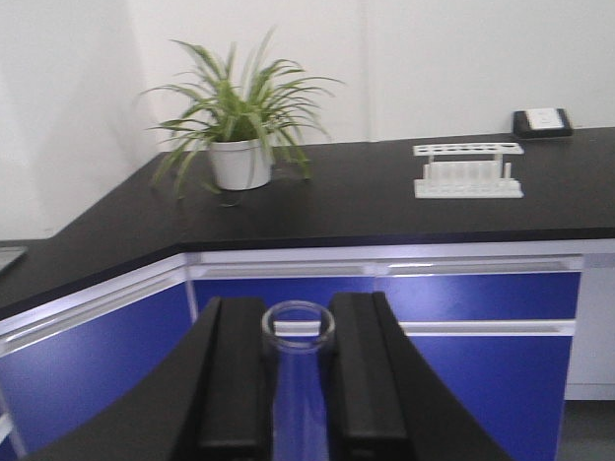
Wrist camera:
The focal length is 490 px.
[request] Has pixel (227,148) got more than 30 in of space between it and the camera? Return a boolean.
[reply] True
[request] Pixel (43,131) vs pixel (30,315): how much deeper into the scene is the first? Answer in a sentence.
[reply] Pixel (43,131) is farther by 6.8 in.
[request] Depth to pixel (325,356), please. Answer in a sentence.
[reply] It's roughly 4.0 in from the lens.
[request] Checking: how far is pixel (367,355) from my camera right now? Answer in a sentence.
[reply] It's roughly 3.9 in from the lens.
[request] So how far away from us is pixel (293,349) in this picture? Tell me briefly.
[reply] Maybe 3.9 in.
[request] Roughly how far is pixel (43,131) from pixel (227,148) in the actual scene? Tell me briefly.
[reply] Around 15.2 in.
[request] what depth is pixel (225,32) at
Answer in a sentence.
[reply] Pixel (225,32) sits about 57.5 in away.
